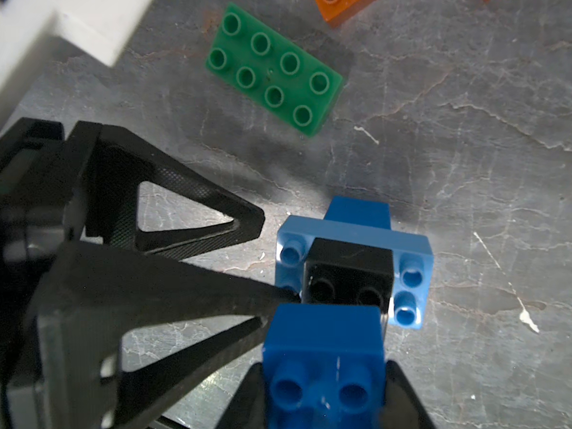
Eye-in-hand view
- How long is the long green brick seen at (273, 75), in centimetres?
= 6.5
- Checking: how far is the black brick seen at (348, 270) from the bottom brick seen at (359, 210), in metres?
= 0.057
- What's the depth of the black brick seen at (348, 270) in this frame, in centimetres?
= 11.4
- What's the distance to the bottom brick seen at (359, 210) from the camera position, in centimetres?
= 16.7
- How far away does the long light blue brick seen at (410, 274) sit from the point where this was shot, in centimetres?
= 12.9
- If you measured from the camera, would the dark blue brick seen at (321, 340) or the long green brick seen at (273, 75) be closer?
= dark blue brick
